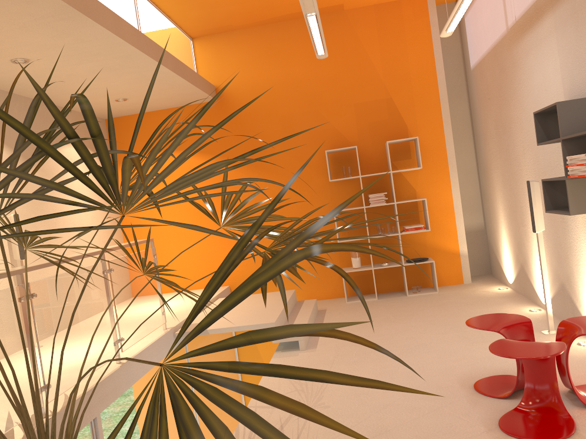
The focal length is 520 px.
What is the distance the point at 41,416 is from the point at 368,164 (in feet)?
18.2

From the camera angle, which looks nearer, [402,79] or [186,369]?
[186,369]

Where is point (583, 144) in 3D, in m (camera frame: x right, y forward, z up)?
(1.99, 3.58, 0.52)

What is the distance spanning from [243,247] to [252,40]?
6507 millimetres

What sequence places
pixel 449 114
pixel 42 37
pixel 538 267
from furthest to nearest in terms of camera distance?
pixel 449 114, pixel 538 267, pixel 42 37

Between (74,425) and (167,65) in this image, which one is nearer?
(74,425)

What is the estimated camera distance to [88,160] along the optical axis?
52.6 inches

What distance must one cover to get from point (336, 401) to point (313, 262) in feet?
11.9

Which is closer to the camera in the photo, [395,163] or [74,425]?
[74,425]

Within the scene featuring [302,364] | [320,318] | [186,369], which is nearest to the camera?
[186,369]

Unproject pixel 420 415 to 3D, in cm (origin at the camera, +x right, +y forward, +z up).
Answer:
(79, 323, -121)

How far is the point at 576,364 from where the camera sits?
3696 mm

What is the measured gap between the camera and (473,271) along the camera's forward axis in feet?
24.4

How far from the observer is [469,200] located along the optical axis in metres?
7.40

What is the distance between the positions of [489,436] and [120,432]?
2.64m

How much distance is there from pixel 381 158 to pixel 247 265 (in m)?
2.37

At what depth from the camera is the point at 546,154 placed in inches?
181

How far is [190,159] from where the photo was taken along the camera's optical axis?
735 cm

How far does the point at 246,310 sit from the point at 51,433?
3800 mm

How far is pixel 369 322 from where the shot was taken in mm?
5636

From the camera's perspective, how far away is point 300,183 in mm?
7173

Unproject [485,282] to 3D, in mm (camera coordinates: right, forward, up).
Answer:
(2534, 6897, -831)

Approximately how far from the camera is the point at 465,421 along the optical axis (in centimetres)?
308
